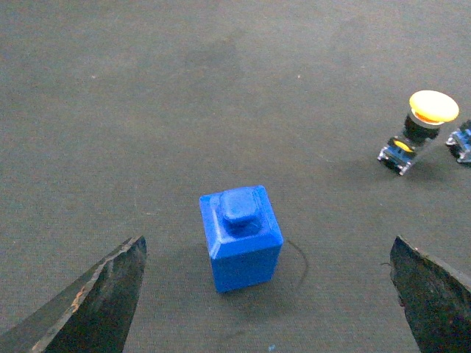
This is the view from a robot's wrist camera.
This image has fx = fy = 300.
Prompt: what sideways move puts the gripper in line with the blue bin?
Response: 6 millimetres left

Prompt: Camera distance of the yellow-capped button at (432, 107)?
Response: 255 millimetres

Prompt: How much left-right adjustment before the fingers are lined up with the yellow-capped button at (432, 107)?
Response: 158 millimetres right

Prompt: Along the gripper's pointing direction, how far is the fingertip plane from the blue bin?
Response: 61 millimetres

